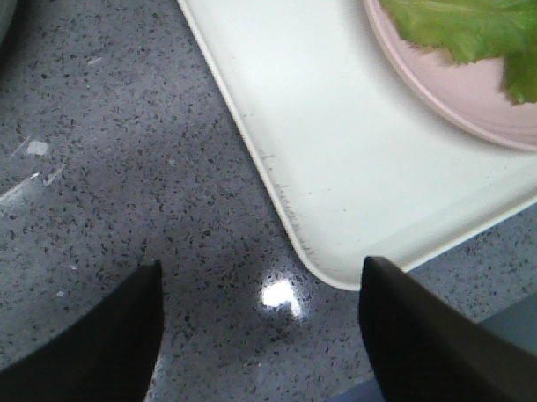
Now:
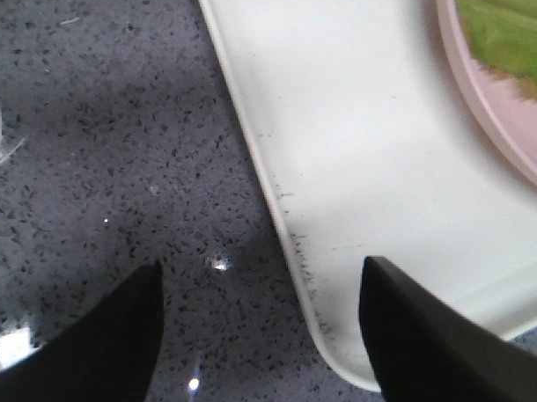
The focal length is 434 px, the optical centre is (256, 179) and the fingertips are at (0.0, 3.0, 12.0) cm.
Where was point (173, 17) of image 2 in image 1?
[173, 39]
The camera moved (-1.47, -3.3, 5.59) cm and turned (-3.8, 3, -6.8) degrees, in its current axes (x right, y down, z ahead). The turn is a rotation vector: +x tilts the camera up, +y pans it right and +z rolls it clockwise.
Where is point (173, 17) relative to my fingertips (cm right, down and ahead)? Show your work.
Match in image 1: (173, 39)
Lens distortion: small
Corrected for the turn = (173, 39) rotated by (3.8, -3, 6.8) degrees = (166, -6)
Parallax in y = -6 - 17 = -23 px
Pixels from centre = -6 - 179 = -185 px
Depth = (focal length * move down - pixels from centre * move ahead) / parallax = (434 * (-3.3) - (-185) * 5.59) / (-23) = (-1432.2 - (-1034.15)) / (-23) = -398.05 / (-23) = 17.3 cm
Right of the camera = (x - centre x) * depth / focal length = (173 - 256) * 17.3 / 434 = -3.3 cm
Down from the camera = (y - centre y) * depth / focal length = (17 - 179) * 17.3 / 434 = -6.5 cm
From the fingertips = (right, down, depth) - fingertips = (-3.3, -6.5, 17.3) - (0.0, 3.0, 12.0) = (-3.3, -9.5, 5.3) cm
Between the fingers? no
